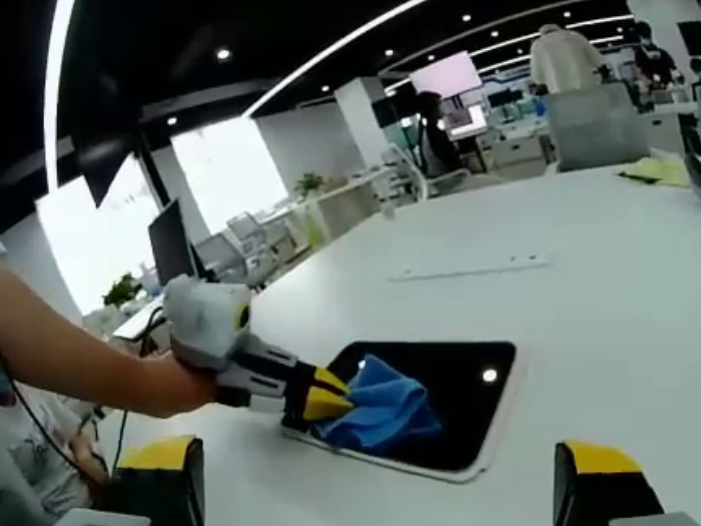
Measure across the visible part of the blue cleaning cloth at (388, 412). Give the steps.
Physical size ≈ 7.5 cm
Edges: (361, 450), (414, 379)
Size in pixels = √((414 - 361)² + (450 - 379)²) = 89 px
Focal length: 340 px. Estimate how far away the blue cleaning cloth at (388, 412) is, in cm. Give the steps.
Distance from the camera = focal length × physical size / size in pixels = 340 × 7.5 / 89 = 28.7 cm
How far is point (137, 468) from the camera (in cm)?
7.4
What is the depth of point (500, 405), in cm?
25.3
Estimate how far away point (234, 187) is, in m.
4.846
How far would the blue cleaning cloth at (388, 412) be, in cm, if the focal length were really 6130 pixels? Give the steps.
Distance from the camera = focal length × physical size / size in pixels = 6130 × 7.5 / 89 = 516.6 cm
